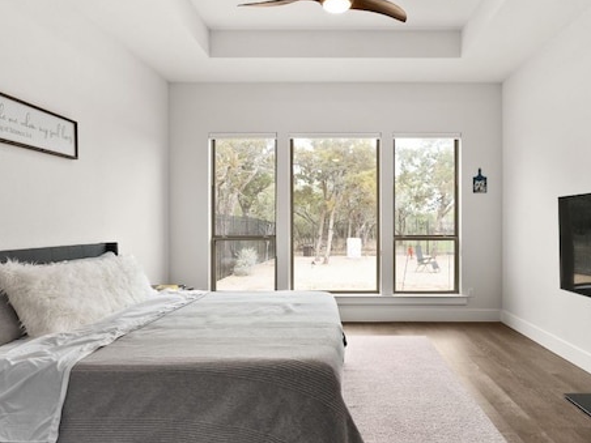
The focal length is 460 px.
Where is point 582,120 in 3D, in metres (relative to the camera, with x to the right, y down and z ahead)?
(2.34, -0.82, 3.55)

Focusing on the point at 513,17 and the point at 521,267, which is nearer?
the point at 513,17

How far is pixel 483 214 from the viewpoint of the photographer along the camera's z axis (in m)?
5.27

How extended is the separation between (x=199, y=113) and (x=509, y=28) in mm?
3434

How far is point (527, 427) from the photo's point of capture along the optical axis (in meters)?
2.54

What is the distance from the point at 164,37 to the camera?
4.21 metres

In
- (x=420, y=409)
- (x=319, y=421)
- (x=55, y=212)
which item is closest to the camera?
(x=319, y=421)

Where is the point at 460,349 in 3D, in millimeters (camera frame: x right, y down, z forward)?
(1559, 1205, 4143)

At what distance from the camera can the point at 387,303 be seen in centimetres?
535

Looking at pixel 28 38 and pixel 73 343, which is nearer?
pixel 73 343

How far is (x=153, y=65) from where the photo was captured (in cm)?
500

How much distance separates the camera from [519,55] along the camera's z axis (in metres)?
4.40

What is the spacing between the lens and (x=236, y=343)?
219cm

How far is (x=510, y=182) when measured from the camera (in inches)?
197

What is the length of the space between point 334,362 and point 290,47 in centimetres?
357

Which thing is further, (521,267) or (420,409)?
(521,267)

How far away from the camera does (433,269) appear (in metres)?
5.42

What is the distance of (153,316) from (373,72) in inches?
139

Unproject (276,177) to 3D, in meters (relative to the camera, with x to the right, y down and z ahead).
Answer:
(-0.22, -0.53, 5.50)

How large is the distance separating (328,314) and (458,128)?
342cm

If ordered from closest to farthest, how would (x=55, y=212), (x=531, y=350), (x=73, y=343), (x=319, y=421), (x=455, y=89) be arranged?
(x=319, y=421) < (x=73, y=343) < (x=55, y=212) < (x=531, y=350) < (x=455, y=89)

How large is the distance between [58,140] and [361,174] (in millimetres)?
3243

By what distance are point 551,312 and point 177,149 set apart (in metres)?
4.40
